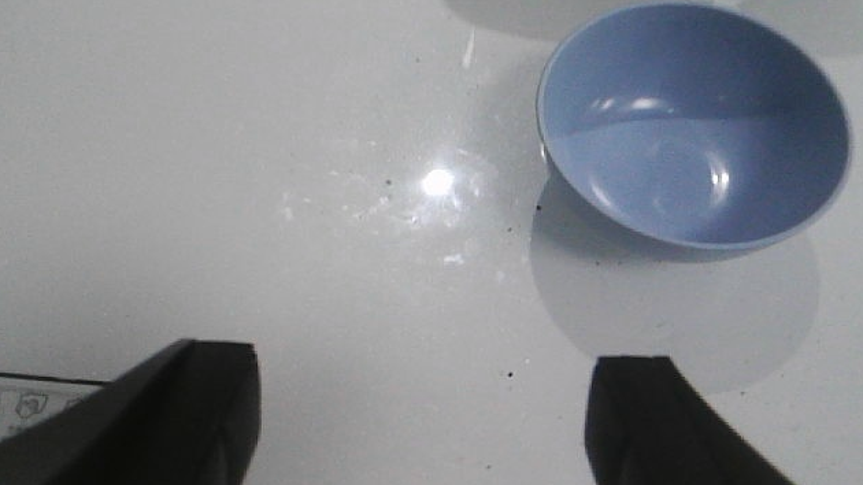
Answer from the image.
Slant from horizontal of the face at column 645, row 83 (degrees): 60
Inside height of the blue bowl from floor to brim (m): 0.054
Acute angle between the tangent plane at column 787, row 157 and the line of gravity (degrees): 27
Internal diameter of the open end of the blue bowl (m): 0.128
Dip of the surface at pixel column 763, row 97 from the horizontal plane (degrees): 66
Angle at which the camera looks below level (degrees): 63
